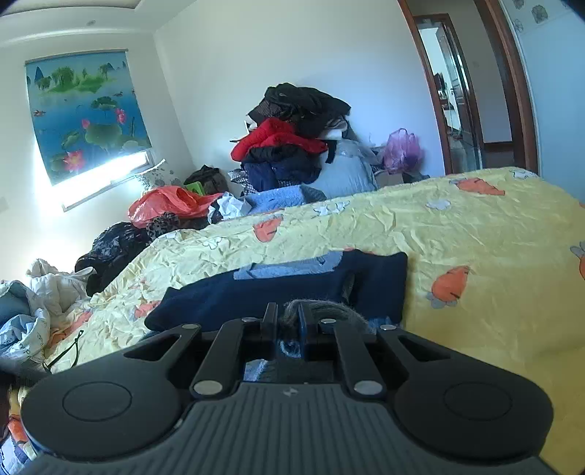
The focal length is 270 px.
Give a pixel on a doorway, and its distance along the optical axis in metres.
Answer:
(461, 91), 2.981 metres

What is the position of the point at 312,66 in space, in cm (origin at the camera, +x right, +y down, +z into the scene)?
(22.1, -161.8, 208.3)

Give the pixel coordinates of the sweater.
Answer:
[322, 311]

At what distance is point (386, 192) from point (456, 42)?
12.439ft

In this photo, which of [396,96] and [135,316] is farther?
[396,96]

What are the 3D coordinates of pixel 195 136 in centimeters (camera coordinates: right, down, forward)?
(-108.4, -126.5, 288.3)

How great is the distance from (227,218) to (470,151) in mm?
3802

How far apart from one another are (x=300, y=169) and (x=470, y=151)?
303.1cm

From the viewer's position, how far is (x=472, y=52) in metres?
2.42

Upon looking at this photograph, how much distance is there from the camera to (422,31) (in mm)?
2698

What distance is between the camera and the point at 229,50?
2.24m

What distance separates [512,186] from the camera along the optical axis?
0.50m

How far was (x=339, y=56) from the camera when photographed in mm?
1953

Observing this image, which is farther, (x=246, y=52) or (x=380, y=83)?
(x=246, y=52)

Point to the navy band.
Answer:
[274,289]

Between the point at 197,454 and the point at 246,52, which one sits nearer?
the point at 197,454

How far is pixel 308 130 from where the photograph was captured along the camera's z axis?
1.92 m

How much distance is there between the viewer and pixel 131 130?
7.483 feet

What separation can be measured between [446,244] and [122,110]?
116.70 inches

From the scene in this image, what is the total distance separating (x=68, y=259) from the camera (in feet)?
5.64
